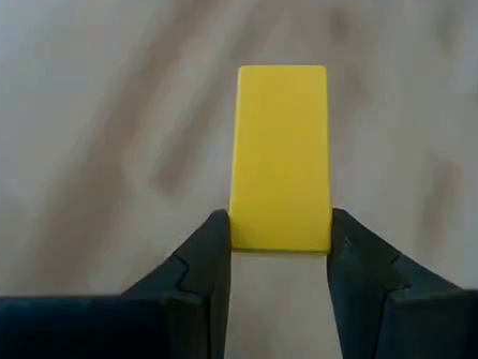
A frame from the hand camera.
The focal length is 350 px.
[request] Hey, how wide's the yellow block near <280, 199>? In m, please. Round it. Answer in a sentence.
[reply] For the yellow block near <280, 199>, the width is 0.03 m.
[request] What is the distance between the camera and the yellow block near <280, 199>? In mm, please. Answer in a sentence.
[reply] The distance between the lens and the yellow block near <280, 199> is 97 mm.
